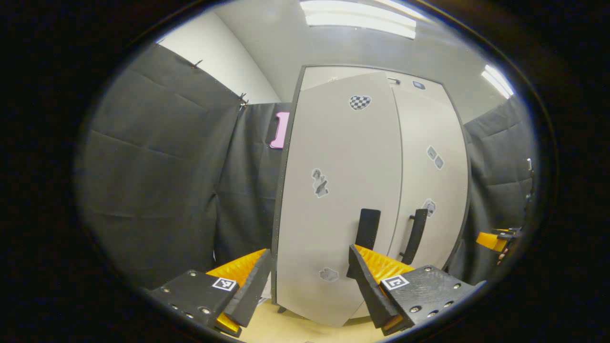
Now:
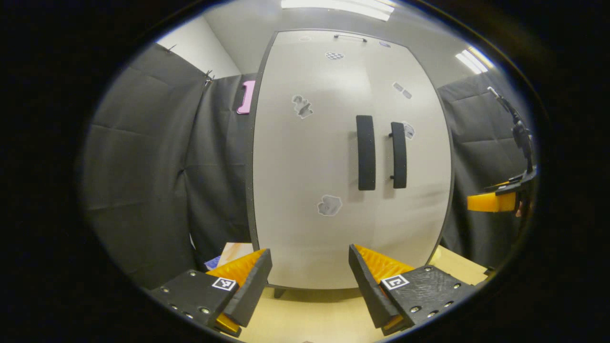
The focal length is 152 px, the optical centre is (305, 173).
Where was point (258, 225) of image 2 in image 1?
[280, 269]
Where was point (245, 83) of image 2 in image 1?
[278, 114]
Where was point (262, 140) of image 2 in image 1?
[291, 207]
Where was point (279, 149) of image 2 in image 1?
[305, 218]
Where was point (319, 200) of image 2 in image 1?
[333, 260]
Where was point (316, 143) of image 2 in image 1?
[337, 217]
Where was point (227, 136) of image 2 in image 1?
[260, 168]
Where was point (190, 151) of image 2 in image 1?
[223, 177]
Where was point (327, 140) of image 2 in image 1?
[347, 215]
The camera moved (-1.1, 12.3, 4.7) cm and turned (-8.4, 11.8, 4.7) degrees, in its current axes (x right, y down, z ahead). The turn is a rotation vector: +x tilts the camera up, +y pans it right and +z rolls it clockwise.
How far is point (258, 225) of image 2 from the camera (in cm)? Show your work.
Match in image 1: (280, 269)
Lens distortion: too large to triangulate
Depth ≈ 30.9 cm
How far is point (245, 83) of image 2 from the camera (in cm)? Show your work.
Match in image 1: (278, 114)
Lens distortion: too large to triangulate
Depth ≈ 85.4 cm
